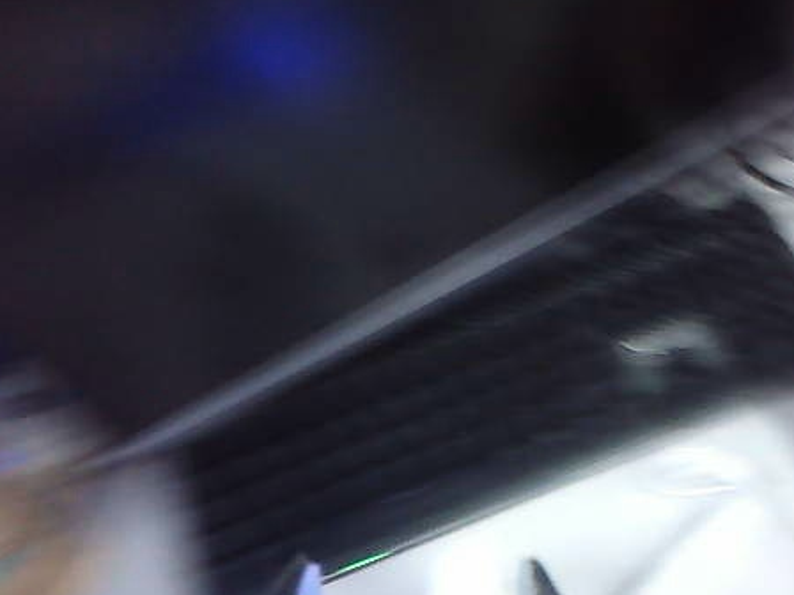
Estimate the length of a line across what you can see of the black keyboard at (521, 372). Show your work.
True size ~ 40.9 cm
Endpoints: (198, 521), (788, 251)
Size in the image = sqrt((788 - 198)**2 + (521 - 251)**2) = 649 px
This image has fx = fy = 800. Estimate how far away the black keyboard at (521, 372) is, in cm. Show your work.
Depth = focal length * true size / size in the image = 800 * 40.9 / 649 = 50.4 cm
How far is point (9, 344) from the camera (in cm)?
31.5
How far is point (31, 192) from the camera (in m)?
0.28
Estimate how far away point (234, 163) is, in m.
0.31
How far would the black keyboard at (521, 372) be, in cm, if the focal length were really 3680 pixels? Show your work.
Depth = focal length * true size / size in the image = 3680 * 40.9 / 649 = 231.9 cm
